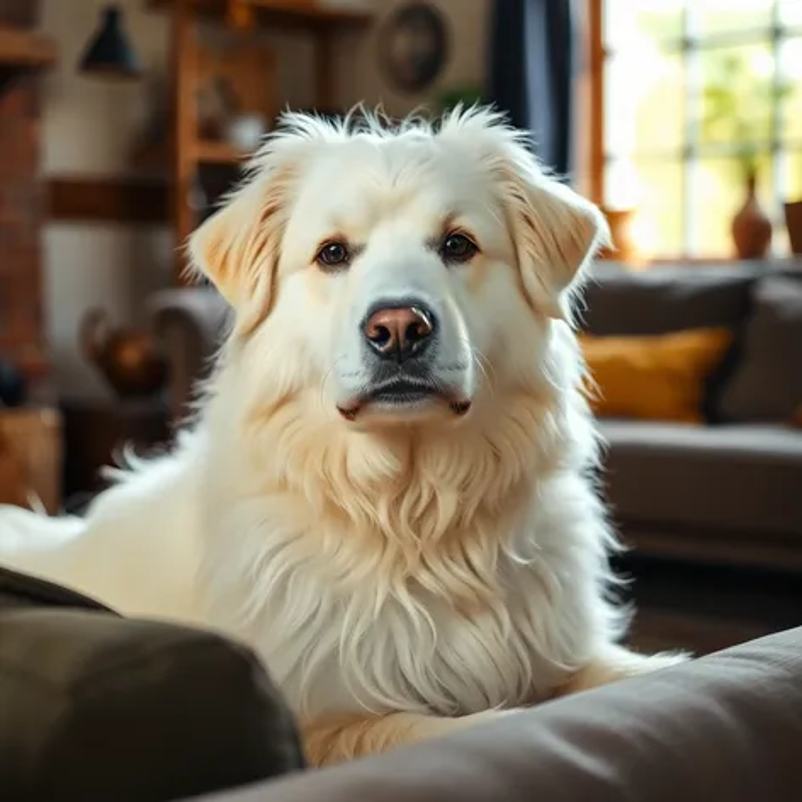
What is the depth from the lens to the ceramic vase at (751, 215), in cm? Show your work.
Opposite edges: (751, 170), (751, 259)
Actual span parallel to the image plane ≈ 31.4 cm
Span in the image = 259 − 170 = 89 px
Focal length ≈ 1380 px
Distance from the camera = focal length × actual span / span in the image = 1380 × 31.4 / 89 = 486.9 cm
